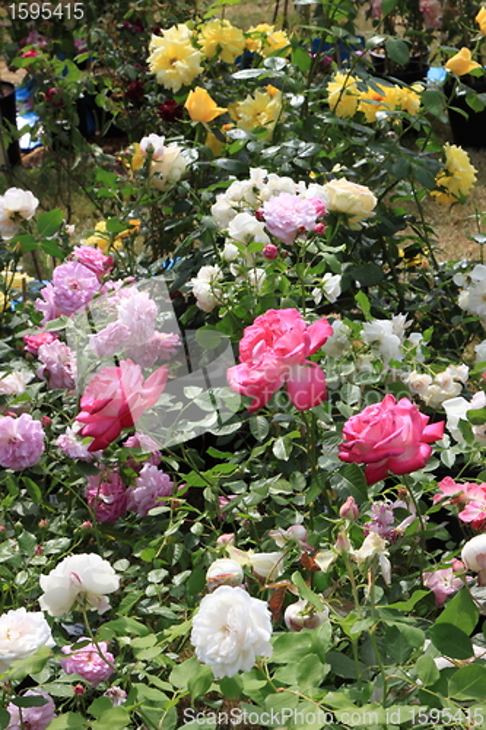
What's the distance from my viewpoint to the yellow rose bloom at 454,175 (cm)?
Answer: Its depth is about 250.1 centimetres.
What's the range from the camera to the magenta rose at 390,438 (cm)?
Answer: Roughly 136.4 centimetres from the viewpoint.
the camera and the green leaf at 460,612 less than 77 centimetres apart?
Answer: no
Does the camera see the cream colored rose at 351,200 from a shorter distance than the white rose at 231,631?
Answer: no
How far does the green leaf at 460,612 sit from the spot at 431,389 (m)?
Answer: 0.566 metres or so.
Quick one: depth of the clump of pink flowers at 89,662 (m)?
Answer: 1.551 metres from the camera.
